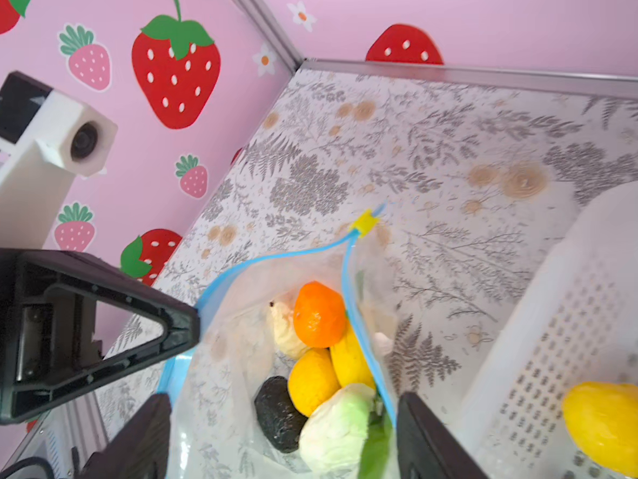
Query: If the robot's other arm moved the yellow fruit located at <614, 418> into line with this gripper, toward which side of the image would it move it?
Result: left
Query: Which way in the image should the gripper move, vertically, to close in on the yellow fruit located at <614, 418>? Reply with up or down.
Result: down
